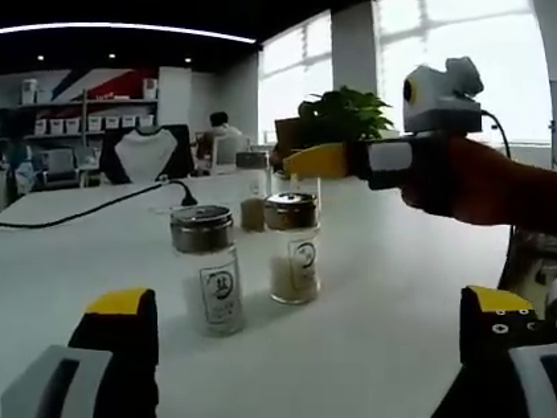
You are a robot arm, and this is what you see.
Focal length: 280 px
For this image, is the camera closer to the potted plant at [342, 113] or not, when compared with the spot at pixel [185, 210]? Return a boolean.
False

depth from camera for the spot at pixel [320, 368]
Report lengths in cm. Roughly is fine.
15 cm

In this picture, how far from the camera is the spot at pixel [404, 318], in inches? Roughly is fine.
7 in

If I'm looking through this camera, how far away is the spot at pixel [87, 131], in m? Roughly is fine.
3.77 m

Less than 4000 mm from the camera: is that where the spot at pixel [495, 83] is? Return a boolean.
True

